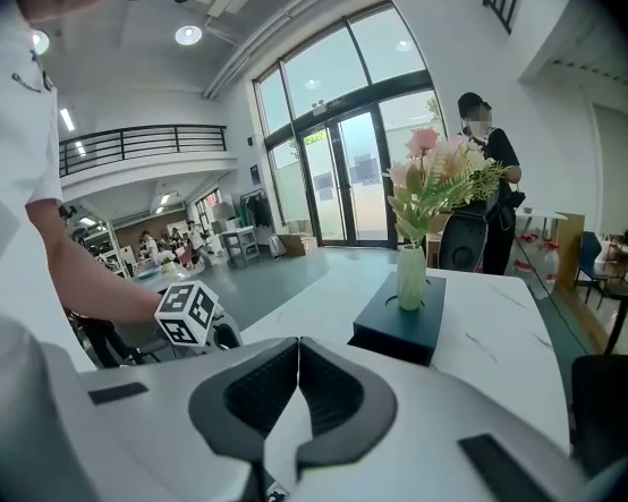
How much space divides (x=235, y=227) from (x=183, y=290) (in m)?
4.312

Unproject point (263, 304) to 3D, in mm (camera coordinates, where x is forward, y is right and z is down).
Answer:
(2036, -629, 671)

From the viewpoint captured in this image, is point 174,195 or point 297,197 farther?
point 174,195

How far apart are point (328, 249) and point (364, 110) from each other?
8.810 feet

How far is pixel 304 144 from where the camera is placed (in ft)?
10.626

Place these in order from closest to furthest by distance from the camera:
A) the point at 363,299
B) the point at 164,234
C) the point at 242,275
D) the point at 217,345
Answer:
the point at 217,345 → the point at 363,299 → the point at 242,275 → the point at 164,234

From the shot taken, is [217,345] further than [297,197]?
No

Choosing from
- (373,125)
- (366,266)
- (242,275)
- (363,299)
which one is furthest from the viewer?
(242,275)

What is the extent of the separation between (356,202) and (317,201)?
0.844 m

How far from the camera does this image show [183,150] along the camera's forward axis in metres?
3.188

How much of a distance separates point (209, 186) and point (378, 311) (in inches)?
243.71

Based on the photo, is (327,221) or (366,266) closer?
(366,266)

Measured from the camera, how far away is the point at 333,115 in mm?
2630

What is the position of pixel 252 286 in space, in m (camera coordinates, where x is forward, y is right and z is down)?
(2.572, -0.975, 0.557)

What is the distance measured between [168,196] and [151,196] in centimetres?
56.6

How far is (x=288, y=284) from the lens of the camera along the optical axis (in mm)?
2417

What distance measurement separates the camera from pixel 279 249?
3.702 meters

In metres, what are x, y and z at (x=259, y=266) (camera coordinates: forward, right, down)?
(3.330, -1.106, 0.319)

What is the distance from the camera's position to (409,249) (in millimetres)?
287

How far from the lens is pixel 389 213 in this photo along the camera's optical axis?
281.3 cm

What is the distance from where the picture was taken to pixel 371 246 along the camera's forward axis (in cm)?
322.9

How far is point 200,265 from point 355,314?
477.0 centimetres

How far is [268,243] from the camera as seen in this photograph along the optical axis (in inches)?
169.08
